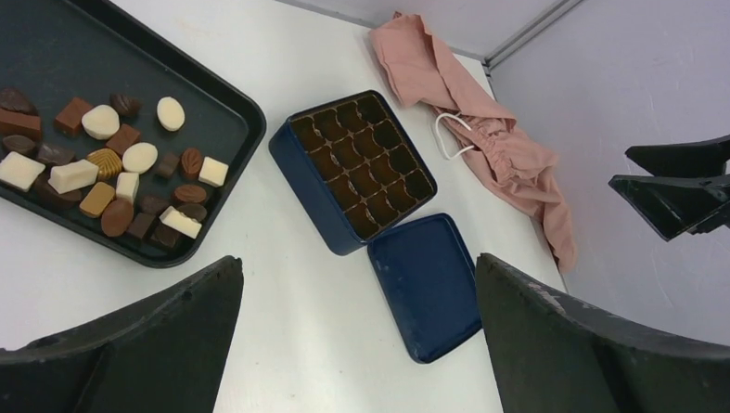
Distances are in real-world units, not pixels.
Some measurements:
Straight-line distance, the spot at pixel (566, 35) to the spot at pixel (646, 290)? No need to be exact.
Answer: around 55 cm
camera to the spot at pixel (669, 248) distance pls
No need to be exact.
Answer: around 73 cm
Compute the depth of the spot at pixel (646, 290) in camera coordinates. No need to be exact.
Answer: around 77 cm
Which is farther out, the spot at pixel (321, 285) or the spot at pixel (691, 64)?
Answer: the spot at pixel (691, 64)
